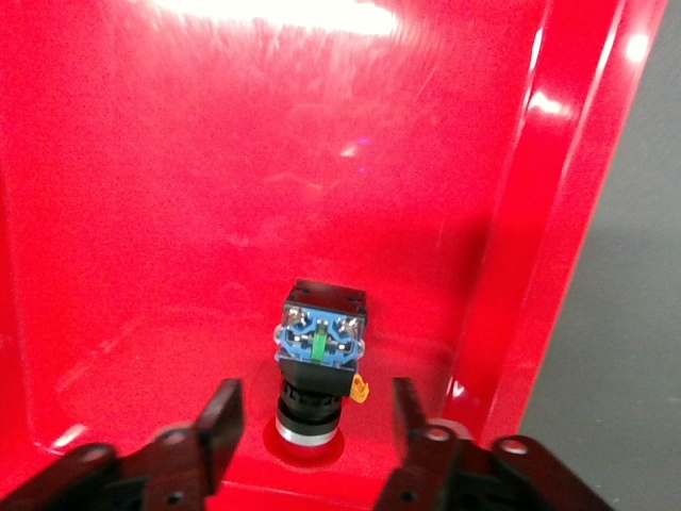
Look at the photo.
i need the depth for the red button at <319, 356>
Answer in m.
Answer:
about 0.16 m
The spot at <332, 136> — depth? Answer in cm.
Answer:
about 17 cm
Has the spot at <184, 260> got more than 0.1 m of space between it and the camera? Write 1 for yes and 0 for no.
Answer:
1
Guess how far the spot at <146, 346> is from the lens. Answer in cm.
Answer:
about 20 cm
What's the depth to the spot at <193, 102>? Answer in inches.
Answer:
about 7 in
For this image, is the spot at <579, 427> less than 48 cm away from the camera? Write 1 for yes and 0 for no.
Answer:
1
